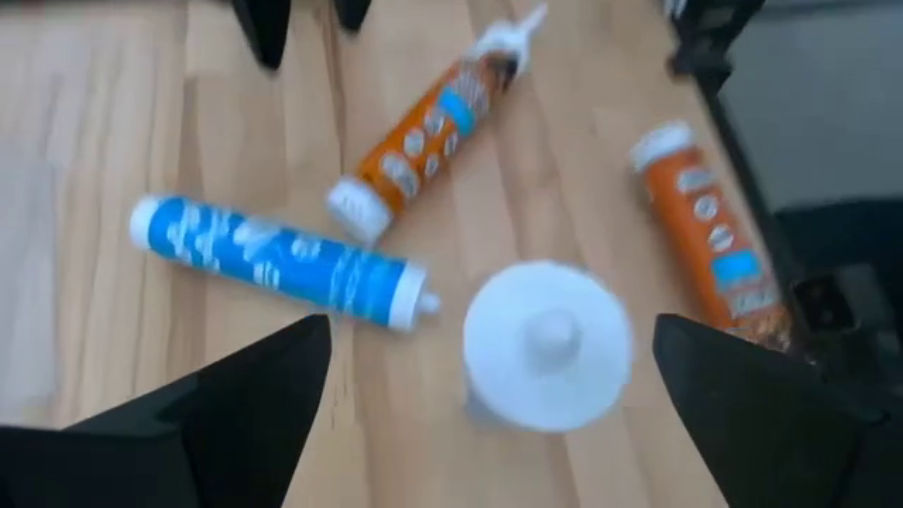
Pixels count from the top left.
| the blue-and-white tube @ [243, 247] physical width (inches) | 1.8 |
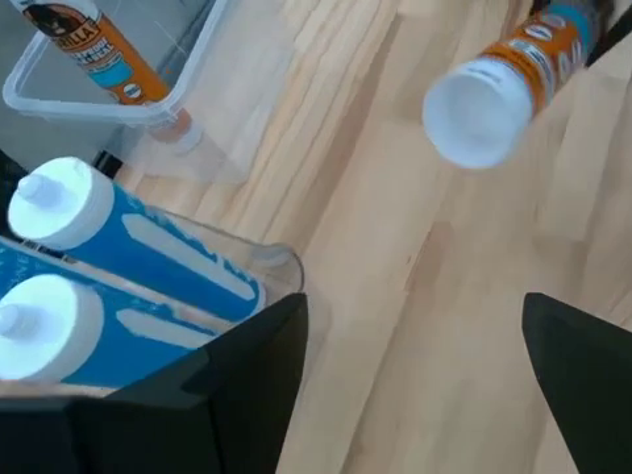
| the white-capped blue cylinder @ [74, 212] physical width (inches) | 1.8 |
